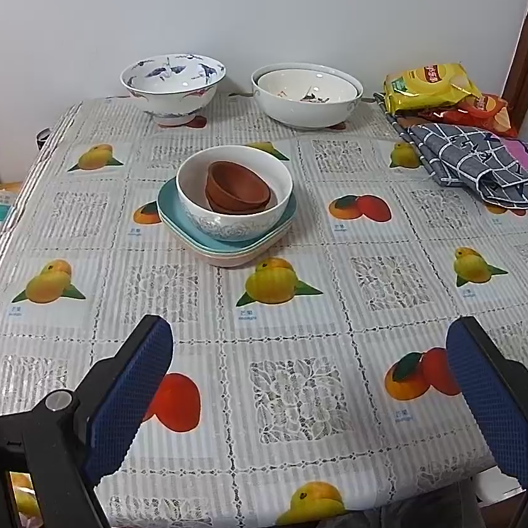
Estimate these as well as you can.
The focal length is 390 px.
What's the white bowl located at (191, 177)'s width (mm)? 122 mm.
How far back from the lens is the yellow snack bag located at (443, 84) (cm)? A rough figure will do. 67 cm.
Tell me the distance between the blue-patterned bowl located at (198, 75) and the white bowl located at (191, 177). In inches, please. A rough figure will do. 14 in.
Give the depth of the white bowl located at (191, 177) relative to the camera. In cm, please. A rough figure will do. 39 cm.
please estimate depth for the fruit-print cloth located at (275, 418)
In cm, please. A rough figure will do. 28 cm.
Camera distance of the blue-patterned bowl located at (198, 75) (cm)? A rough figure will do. 65 cm.
